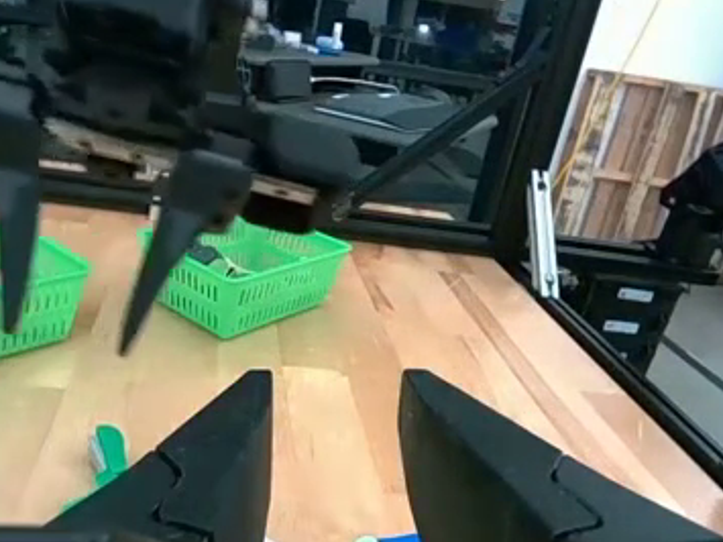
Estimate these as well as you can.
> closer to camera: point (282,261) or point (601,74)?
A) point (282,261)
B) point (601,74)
A)
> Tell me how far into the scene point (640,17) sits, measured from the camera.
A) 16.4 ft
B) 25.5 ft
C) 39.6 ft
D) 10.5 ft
D)
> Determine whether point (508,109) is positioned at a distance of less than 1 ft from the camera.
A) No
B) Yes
A)
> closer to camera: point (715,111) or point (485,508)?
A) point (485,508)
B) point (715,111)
A)
